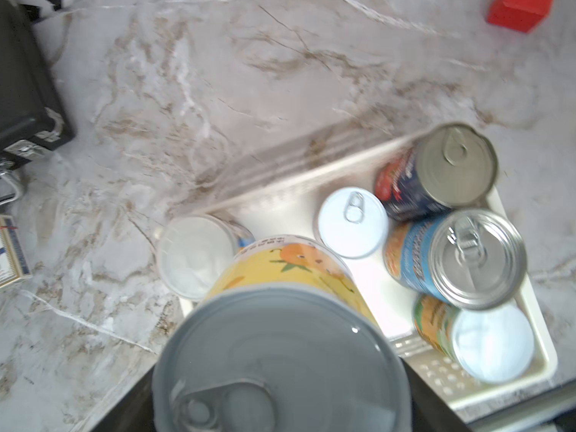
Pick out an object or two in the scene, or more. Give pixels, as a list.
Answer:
- yellow cylindrical can [281, 335]

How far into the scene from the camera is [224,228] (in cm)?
20.2

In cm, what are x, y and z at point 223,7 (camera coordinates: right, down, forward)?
(-9.3, -27.8, 37.4)

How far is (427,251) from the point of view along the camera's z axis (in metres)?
0.237

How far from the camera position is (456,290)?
0.756ft

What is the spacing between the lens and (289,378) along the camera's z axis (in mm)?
61

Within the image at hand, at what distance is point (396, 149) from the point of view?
278 mm

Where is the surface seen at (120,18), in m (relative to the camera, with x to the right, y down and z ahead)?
(-0.244, -0.268, 0.374)

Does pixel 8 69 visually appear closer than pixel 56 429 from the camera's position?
Yes

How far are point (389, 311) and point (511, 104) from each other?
30.6 cm

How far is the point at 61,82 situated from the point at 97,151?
0.113m

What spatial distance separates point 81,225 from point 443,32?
0.560 m

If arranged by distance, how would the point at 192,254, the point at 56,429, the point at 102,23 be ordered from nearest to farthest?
1. the point at 192,254
2. the point at 56,429
3. the point at 102,23

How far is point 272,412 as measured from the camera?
60 millimetres

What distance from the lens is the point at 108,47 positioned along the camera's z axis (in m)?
0.370

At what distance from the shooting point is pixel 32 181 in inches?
13.87

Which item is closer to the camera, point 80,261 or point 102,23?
point 80,261

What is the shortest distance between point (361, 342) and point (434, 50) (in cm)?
42.9
